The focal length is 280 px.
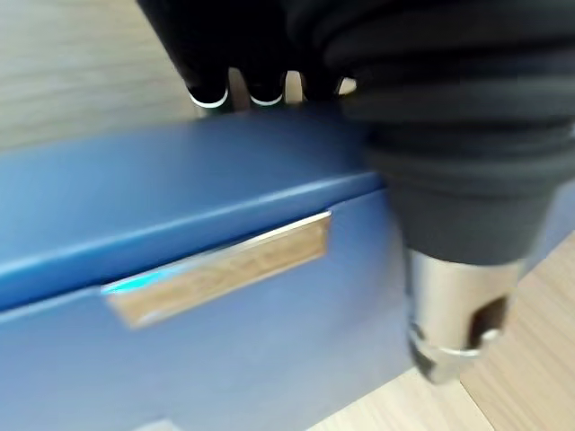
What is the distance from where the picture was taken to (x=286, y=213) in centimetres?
6.6

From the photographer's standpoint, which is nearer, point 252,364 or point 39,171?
point 39,171

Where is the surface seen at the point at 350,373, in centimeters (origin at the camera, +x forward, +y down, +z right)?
(18.9, 9.6, 3.9)

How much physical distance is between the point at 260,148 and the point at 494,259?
72mm

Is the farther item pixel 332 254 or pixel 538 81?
pixel 332 254

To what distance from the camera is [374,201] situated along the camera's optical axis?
7.9cm

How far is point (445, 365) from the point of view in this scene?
0.094 metres

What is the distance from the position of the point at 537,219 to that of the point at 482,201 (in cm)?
1.9

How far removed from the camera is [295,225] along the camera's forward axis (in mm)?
69

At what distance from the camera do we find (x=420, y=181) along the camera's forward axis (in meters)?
0.069

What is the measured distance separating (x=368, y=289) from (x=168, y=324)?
7.4 cm

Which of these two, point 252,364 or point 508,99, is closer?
point 508,99

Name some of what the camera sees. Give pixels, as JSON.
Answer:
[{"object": "folder", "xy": [207, 296]}]

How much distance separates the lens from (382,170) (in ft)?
0.241

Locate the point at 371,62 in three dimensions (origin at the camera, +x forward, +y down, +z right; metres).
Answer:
(0.060, -0.036, 0.017)

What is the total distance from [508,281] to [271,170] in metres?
0.078

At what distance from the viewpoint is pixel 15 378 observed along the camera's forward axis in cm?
6.7

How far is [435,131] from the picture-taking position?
0.062m
